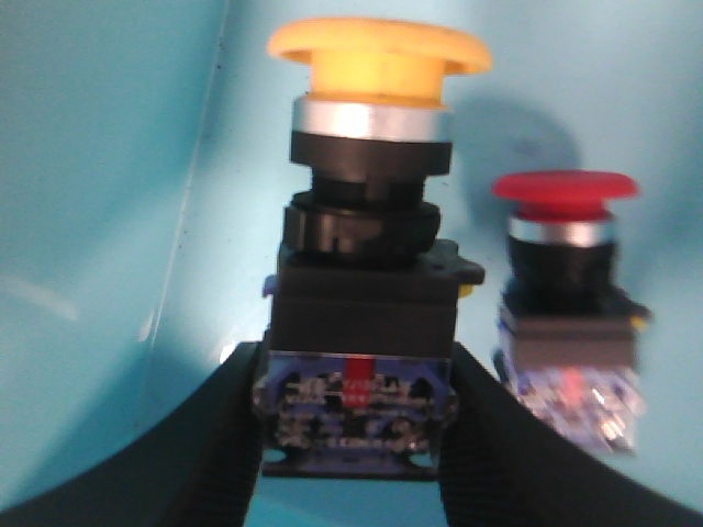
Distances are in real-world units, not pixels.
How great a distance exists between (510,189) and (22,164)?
0.123 metres

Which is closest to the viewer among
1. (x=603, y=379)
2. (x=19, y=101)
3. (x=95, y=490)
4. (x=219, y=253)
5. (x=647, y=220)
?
(x=95, y=490)

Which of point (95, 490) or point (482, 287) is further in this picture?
point (482, 287)

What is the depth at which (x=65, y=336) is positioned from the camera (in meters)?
0.157

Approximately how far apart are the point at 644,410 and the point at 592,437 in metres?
0.041

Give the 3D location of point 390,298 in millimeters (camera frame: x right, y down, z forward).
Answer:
(8, 8, 96)

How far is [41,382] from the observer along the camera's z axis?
15.1 cm

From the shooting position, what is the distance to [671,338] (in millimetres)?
182

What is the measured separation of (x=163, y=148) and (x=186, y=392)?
9.1 centimetres

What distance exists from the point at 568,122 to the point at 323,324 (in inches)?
4.96

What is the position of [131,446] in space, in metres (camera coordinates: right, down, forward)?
(-0.030, 0.027, 0.074)

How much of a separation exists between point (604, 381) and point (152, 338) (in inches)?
6.11

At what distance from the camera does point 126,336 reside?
0.189m

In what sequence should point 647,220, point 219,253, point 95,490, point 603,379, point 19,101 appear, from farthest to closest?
point 219,253
point 647,220
point 603,379
point 19,101
point 95,490

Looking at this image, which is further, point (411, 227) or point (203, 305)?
point (203, 305)

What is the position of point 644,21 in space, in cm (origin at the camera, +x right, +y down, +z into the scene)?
(9.4, -7.3, 17.3)

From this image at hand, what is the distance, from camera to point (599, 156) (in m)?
0.179

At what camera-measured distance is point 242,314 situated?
7.91 inches

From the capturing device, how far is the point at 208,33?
18.8 centimetres

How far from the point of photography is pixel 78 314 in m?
0.160

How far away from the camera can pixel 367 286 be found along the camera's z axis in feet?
0.314

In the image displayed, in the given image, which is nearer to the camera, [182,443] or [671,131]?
[182,443]

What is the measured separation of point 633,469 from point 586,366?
0.195 ft
